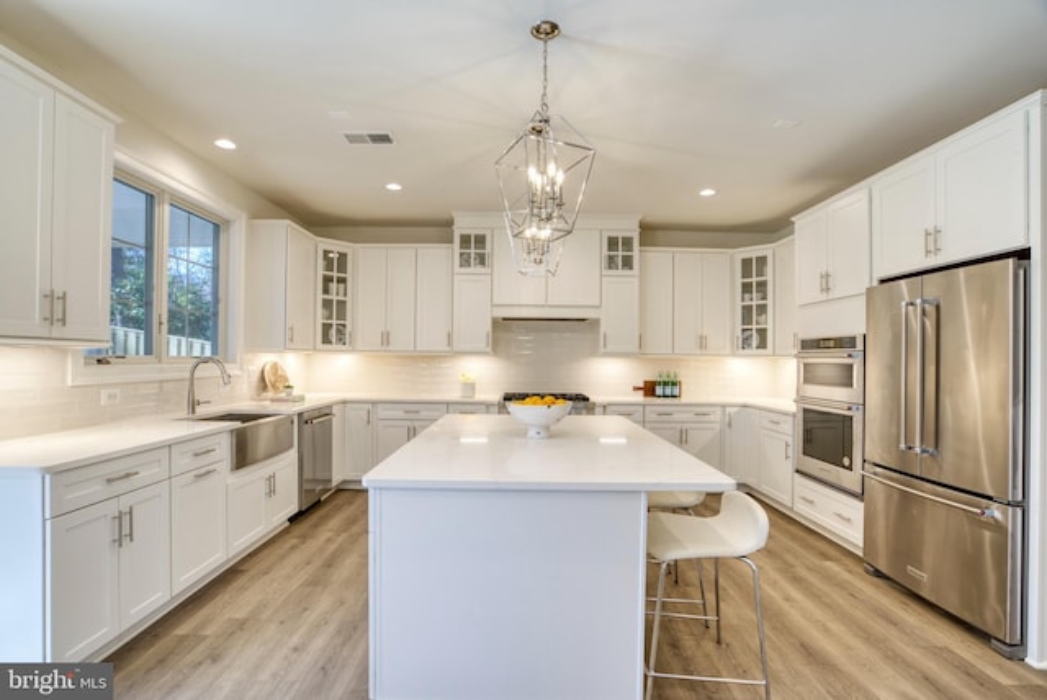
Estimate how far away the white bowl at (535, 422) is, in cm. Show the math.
Edge pixels: (507, 409), (571, 408)
Physical span ≈ 30.1 cm
Apparent span = √((571 − 507)² + (409 − 408)²) = 64 px
Focal length ≈ 490 px
Depth = focal length × physical span ÷ apparent span = 490 × 30.1 ÷ 64 = 230.5 cm
